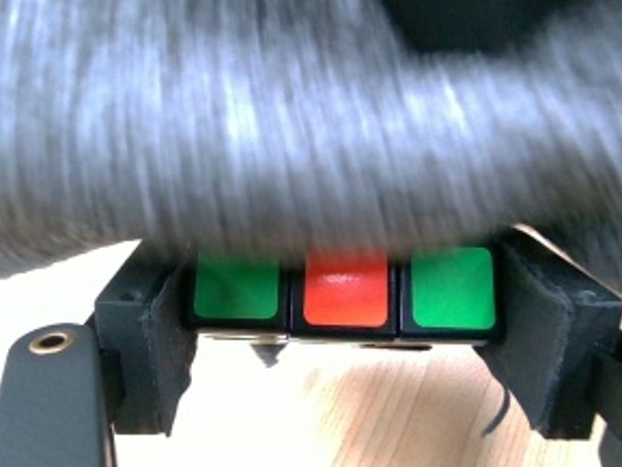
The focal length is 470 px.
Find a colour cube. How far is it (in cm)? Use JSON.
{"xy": [345, 289], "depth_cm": 8.5}
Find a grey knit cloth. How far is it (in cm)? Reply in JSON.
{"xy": [261, 117], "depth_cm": 7.6}
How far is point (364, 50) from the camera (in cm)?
7.6
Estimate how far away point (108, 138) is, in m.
0.076
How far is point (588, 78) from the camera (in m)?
0.075
